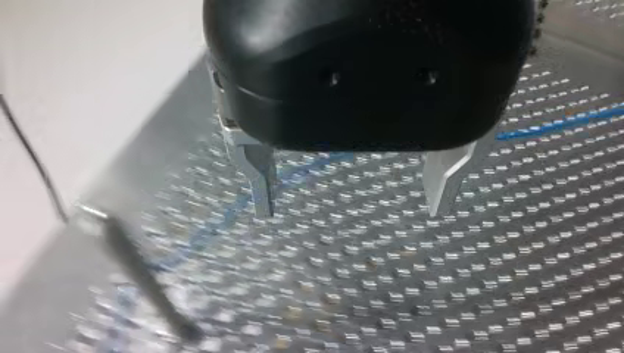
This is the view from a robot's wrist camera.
Of point (595, 156) and point (117, 174), the one with the larger depth is point (595, 156).
Measured from the camera, the thin dark post seen at (143, 283) is 30.5 centimetres away.
A straight line from point (117, 174) to the thin dark post seen at (143, 283) would be 9.2 centimetres long.
Of point (571, 165) and point (464, 271), the one farther from the camera is point (571, 165).
